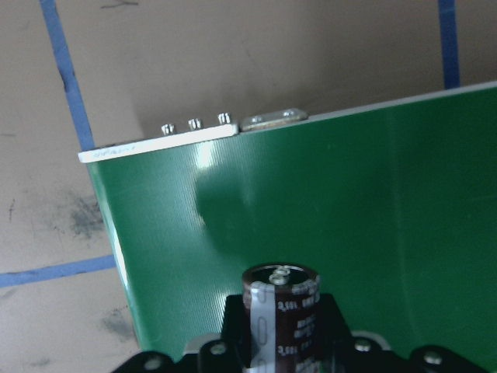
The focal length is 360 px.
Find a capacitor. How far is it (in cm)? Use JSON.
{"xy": [282, 291], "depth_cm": 12.5}
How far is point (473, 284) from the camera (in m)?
0.187
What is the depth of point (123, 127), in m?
0.243
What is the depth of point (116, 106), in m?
0.240
